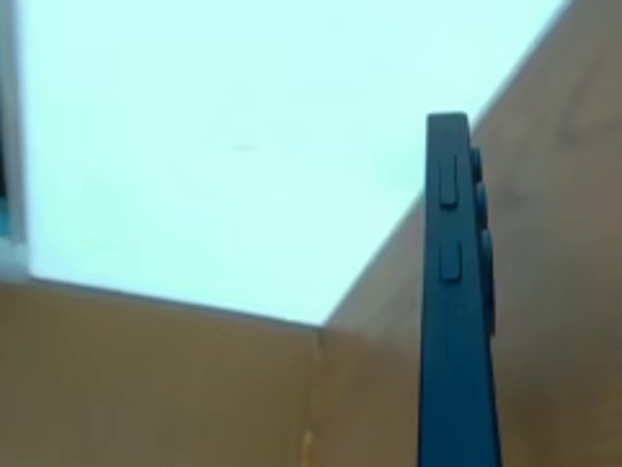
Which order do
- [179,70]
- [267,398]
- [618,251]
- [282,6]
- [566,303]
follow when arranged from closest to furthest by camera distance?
[618,251] < [566,303] < [282,6] < [179,70] < [267,398]

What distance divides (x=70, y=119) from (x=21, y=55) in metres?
0.078

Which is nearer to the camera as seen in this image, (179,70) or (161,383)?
(179,70)

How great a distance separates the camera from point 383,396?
0.772m

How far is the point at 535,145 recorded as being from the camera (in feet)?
1.830

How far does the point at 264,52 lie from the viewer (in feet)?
2.129

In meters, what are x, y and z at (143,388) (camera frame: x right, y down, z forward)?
(-0.185, 0.177, 0.982)

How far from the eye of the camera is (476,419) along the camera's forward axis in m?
0.088

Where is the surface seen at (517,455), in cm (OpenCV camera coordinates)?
(12.6, 13.5, 49.0)

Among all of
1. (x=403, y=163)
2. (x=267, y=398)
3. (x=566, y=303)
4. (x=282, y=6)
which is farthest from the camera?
(x=267, y=398)

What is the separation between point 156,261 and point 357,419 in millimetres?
297

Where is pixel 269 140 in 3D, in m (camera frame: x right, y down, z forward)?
(-0.032, -0.079, 0.743)

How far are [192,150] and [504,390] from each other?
1.244 ft

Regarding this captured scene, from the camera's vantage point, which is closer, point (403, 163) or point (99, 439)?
point (403, 163)

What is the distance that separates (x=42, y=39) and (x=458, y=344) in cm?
63.0

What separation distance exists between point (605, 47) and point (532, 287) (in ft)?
0.504

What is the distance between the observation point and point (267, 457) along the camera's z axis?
99.0 centimetres

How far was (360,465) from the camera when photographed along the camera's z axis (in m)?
0.799

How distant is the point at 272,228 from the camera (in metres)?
0.871

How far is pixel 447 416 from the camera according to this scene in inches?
3.54

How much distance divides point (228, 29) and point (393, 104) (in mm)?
140

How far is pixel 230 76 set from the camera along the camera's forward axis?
679mm

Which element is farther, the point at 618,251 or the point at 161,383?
the point at 161,383
